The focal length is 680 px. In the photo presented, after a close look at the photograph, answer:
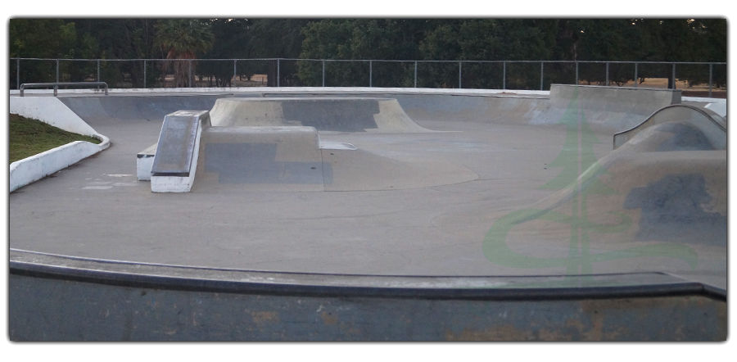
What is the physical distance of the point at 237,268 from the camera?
5512 millimetres

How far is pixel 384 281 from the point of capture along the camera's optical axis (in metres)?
4.34

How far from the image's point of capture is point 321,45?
149 feet

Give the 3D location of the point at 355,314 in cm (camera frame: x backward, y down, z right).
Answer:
(-425, 83, -8)

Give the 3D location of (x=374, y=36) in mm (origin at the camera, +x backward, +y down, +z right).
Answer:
(-42500, -8975, 381)

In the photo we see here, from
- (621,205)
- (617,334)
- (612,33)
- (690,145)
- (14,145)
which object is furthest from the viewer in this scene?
(612,33)

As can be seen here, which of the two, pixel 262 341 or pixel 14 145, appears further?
pixel 14 145

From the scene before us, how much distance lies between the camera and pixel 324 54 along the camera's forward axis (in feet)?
149

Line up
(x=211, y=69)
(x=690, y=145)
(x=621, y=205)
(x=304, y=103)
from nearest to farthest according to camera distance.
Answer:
(x=621, y=205) → (x=690, y=145) → (x=304, y=103) → (x=211, y=69)

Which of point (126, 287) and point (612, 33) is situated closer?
point (126, 287)

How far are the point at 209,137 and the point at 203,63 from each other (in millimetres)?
45242

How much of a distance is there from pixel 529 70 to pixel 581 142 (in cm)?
2147

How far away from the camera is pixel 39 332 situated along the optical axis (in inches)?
181

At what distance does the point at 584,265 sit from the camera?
5379mm

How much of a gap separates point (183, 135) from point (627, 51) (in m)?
37.3

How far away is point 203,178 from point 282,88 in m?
21.5

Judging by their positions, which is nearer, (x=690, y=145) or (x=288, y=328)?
(x=288, y=328)

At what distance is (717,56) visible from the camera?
3080 centimetres

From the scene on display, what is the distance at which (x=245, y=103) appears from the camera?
18094 millimetres

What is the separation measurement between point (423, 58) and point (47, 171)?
3449 cm

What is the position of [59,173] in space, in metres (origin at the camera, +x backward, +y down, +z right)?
(-10.81, -0.12, -4.88)

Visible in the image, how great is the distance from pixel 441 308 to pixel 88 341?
2.30m

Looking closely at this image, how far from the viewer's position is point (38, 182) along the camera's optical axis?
9898 mm
